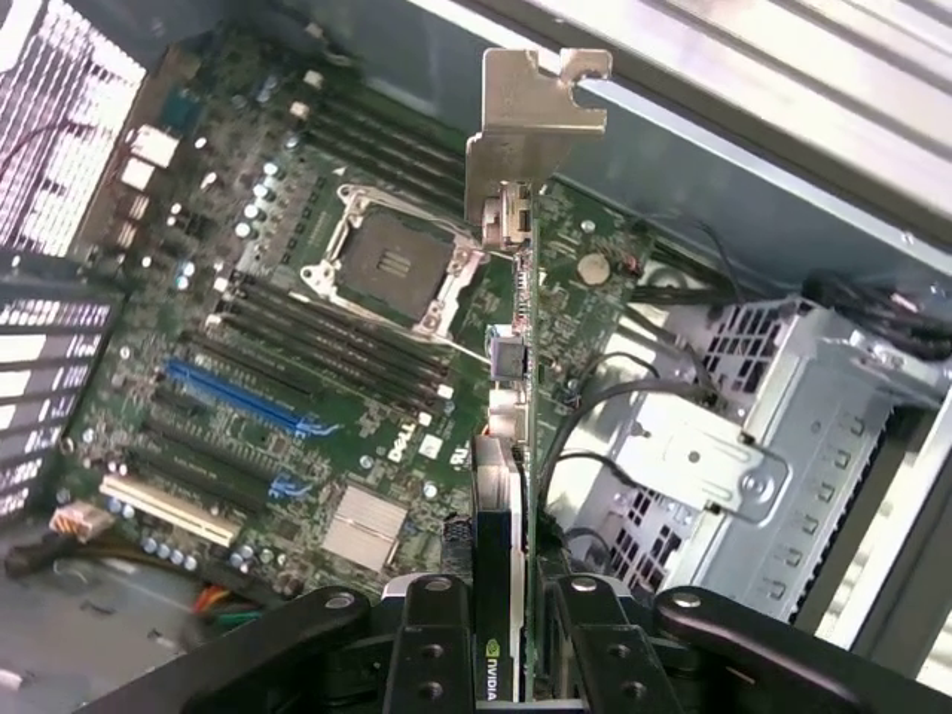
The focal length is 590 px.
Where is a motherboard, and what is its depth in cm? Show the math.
Location: (278, 417)
Edge pixels: (233, 569), (343, 59)
Size in pixels = √((343 - 233)² + (569 - 59)²) = 522 px
Real size ≈ 31.9 cm
Distance from the camera = focal length × real size / size in pixels = 590 × 31.9 / 522 = 36.1 cm
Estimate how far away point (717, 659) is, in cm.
9.3
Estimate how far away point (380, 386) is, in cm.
36.8
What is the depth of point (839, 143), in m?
0.39
